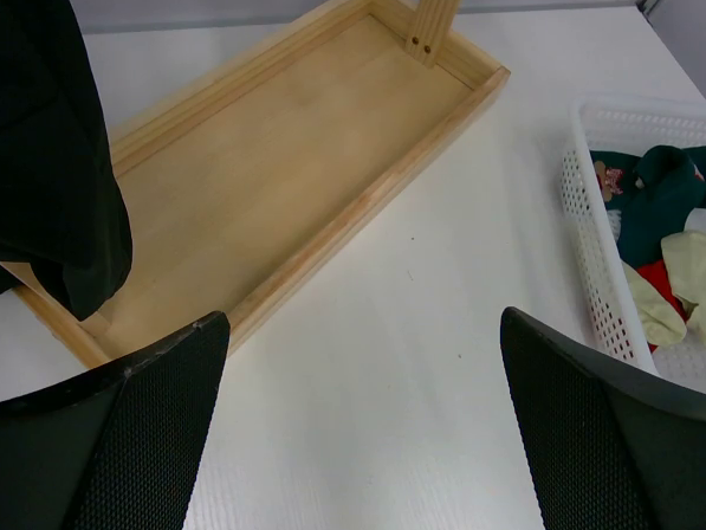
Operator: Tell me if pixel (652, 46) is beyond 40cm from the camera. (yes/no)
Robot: yes
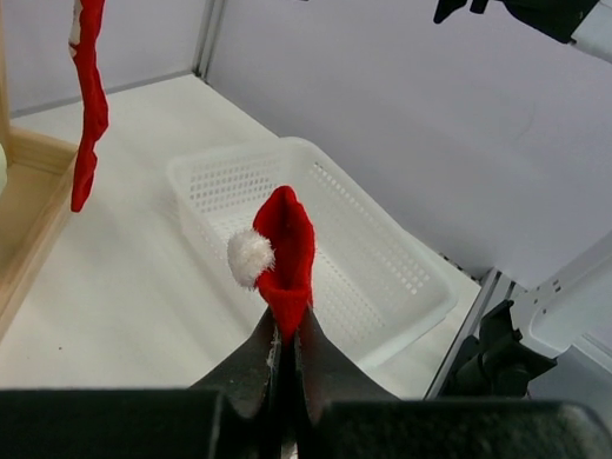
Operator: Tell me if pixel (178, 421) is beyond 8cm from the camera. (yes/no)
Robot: no
